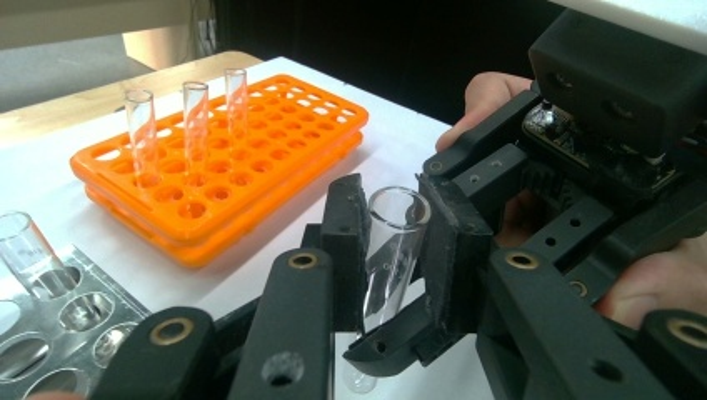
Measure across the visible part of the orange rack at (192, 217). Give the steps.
Physical size ≈ 24.1 cm
Edge pixels: (116, 217), (367, 117)
Apparent size = √((367 − 116)² + (217 − 117)²) = 270 px
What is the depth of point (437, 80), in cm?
107.6
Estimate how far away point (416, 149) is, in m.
0.438
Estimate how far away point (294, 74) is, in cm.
53.8
